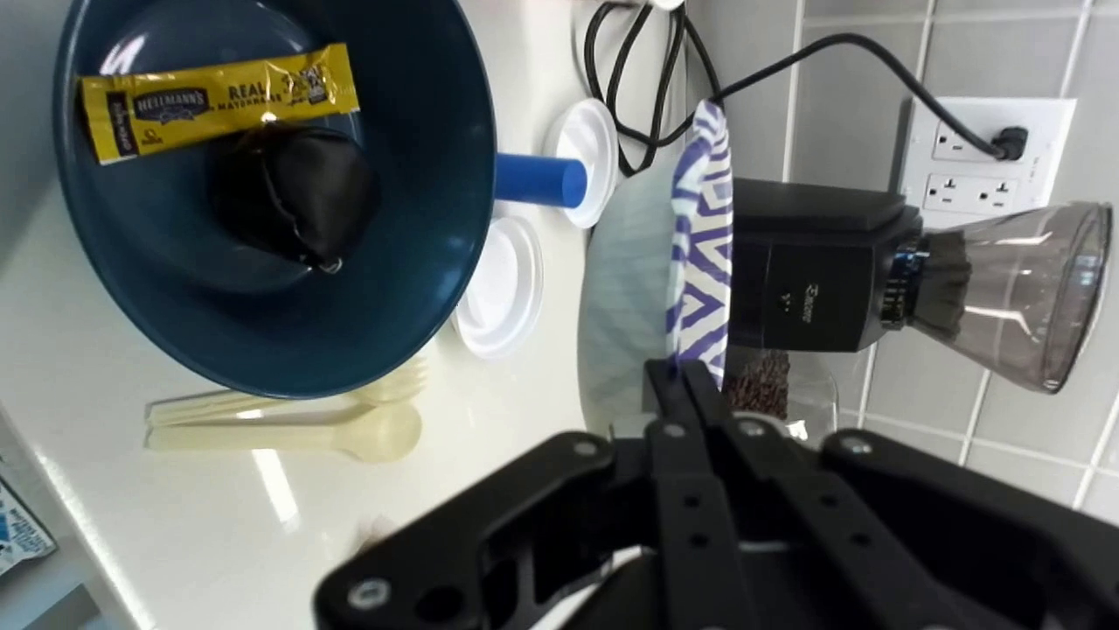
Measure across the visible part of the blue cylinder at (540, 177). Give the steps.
Physical size ≈ 2.7 cm
Edges: (538, 204), (542, 157)
Apparent size = √((542 − 538)² + (204 − 157)²) = 47 px
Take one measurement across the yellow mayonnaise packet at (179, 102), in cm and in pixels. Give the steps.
Physical size ≈ 10.4 cm
Edges: (87, 122), (349, 67)
Apparent size = √((349 − 87)² + (122 − 67)²) = 268 px
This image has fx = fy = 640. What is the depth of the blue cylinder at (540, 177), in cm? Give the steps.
Distance from the camera = focal length × physical size / apparent size = 640 × 2.7 / 47 = 36.8 cm
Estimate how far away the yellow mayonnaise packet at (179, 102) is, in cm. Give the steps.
Distance from the camera = focal length × physical size / apparent size = 640 × 10.4 / 268 = 24.8 cm
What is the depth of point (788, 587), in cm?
8.8
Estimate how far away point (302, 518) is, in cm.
32.8
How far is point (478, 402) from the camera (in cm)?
43.7
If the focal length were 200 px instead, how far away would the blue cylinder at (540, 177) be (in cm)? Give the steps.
Distance from the camera = focal length × physical size / apparent size = 200 × 2.7 / 47 = 11.5 cm
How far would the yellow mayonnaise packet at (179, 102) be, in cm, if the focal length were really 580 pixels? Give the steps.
Distance from the camera = focal length × physical size / apparent size = 580 × 10.4 / 268 = 22.5 cm
